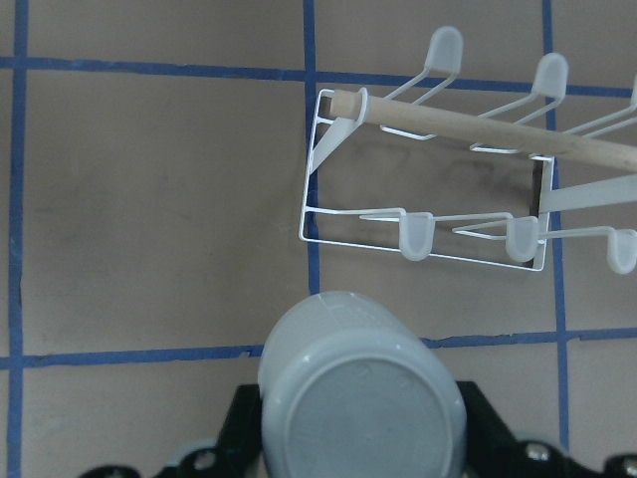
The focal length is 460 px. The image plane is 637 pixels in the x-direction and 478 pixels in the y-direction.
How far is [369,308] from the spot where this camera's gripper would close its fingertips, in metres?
0.04

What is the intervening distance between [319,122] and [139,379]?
0.26m

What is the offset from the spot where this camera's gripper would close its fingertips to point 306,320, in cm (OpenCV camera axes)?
(-1.7, -2.8, 0.9)

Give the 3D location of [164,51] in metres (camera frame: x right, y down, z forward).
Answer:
(-0.131, -0.157, 0.387)

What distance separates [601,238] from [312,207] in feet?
0.93

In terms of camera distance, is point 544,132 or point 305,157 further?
point 305,157

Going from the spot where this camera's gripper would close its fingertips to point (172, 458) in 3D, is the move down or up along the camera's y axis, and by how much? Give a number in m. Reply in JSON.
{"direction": "down", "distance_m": 0.122}

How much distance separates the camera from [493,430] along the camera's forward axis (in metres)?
0.12

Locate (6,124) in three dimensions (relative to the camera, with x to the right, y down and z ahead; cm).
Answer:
(-25.0, -9.1, 36.6)

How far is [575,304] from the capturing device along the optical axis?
17.31 inches

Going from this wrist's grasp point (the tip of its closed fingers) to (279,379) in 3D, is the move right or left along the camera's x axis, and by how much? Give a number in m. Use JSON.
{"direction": "left", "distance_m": 0.024}

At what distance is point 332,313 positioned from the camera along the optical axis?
16.5 centimetres

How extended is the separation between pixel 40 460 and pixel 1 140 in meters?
0.25

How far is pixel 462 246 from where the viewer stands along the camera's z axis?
1.384 feet

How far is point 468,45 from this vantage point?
0.43 meters

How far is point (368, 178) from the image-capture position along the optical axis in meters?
0.41

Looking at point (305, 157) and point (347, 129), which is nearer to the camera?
point (347, 129)

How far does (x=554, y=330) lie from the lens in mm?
435

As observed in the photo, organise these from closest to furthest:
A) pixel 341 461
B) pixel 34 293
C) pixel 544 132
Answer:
pixel 341 461 < pixel 544 132 < pixel 34 293

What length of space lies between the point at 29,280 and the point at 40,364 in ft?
0.22

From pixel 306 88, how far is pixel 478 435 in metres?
0.34

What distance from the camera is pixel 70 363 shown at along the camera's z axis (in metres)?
0.37

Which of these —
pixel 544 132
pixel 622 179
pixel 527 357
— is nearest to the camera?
pixel 544 132

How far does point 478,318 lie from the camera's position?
42.4 cm

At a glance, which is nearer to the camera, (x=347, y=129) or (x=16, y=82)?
(x=347, y=129)

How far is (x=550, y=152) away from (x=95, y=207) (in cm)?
33.2

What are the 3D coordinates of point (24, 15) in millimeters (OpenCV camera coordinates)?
(-239, -181, 371)
